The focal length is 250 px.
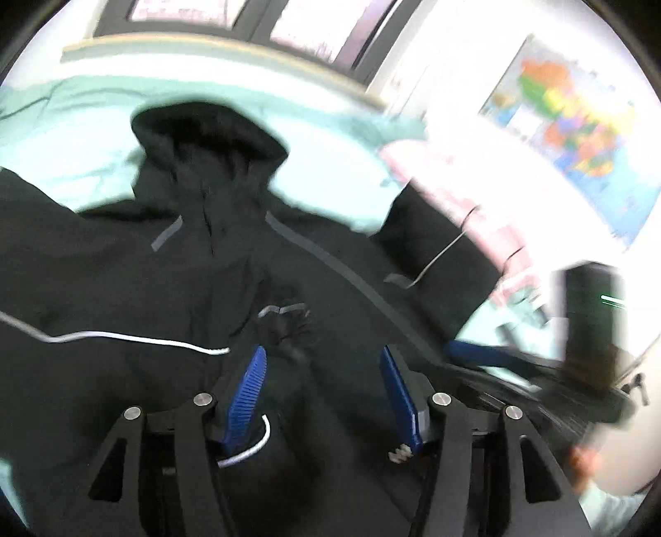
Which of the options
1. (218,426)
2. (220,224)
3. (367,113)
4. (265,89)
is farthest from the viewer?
(367,113)

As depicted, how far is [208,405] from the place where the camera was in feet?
0.214

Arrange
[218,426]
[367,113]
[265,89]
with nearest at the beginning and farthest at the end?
[218,426] → [265,89] → [367,113]

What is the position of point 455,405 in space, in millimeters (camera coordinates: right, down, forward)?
(40, 38, 64)

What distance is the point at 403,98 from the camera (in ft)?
3.194

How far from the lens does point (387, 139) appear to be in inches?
36.14

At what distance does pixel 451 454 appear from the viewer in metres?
0.046

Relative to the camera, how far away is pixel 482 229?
2.277 ft

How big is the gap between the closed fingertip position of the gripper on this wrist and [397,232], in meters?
0.312

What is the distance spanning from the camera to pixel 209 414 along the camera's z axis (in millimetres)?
63

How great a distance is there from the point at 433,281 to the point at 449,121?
3.690 ft

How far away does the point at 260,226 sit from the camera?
27.4cm

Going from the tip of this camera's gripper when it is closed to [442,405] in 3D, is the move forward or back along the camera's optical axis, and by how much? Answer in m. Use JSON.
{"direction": "back", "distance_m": 0.066}

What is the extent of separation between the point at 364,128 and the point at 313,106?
23.1 centimetres

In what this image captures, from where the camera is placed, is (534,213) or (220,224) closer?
(220,224)

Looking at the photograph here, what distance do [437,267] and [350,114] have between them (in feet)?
3.182

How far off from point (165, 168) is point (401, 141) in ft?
3.153

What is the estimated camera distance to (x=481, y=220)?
71.1 centimetres

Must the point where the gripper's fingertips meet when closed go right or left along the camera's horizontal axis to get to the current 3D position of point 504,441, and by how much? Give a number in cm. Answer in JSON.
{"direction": "right", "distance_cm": 5.0}

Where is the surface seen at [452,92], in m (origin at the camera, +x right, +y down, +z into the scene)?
(0.637, -0.942, 0.887)

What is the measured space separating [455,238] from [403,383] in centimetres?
32.3

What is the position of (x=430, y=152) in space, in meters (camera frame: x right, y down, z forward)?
(0.446, -0.543, 0.909)

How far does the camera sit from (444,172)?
0.829 meters

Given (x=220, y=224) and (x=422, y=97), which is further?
(x=422, y=97)

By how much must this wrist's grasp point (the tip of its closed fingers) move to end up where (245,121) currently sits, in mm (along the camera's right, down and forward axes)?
(-131, -300, 218)

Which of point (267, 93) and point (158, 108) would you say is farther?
point (267, 93)

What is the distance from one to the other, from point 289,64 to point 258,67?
0.390ft
